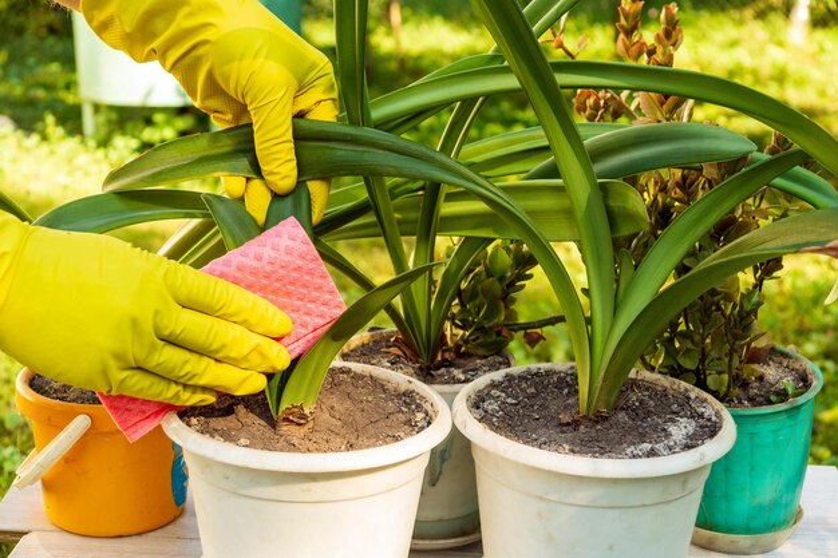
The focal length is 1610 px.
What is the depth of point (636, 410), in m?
1.187
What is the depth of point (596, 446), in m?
1.122
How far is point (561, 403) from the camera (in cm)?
119.9
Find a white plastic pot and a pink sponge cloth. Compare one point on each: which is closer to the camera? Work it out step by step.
White plastic pot: at (447, 491), depth ≈ 126.5 cm
Pink sponge cloth: at (269, 280), depth ≈ 112.4 cm
Comparison: 112.4 < 126.5
Closer to the camera: pink sponge cloth
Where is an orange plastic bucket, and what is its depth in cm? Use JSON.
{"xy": [103, 471], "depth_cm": 127.0}
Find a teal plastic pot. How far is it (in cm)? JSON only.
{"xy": [762, 473], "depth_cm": 124.3}
